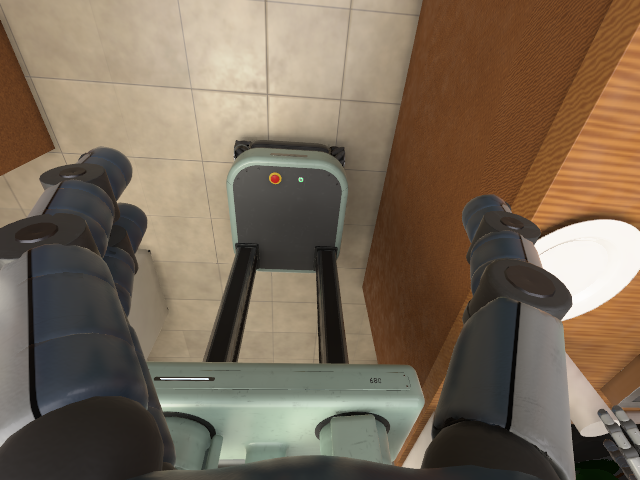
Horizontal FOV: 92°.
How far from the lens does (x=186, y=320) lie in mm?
2008

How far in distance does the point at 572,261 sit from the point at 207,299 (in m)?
1.799

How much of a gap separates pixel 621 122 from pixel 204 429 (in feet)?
2.713

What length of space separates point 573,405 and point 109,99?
172.9 centimetres

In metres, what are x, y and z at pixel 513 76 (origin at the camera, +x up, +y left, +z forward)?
(0.316, -0.374, 0.596)

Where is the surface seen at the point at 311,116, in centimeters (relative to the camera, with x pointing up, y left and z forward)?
(52.1, 3.6, 129.9)

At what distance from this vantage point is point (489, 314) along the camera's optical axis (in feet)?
0.237

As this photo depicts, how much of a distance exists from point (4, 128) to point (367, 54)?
1352mm

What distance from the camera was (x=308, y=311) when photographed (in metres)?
1.997

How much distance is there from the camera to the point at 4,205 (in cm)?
149.0

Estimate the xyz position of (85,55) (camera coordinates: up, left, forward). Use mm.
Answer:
(687, 873, 1147)

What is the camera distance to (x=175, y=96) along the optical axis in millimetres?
1237

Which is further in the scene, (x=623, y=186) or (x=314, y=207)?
(x=314, y=207)

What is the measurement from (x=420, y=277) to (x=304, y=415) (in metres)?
0.596

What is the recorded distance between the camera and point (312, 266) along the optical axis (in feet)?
4.719

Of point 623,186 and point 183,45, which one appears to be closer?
point 623,186

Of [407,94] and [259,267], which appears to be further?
[259,267]

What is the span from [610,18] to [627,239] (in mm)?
350

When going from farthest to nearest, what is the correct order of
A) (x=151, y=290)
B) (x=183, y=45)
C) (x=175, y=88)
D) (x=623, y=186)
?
(x=151, y=290), (x=175, y=88), (x=183, y=45), (x=623, y=186)

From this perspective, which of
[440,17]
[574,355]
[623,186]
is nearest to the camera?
[623,186]

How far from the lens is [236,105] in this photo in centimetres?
126.5

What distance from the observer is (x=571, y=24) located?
470 millimetres

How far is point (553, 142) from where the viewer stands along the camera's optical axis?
482mm
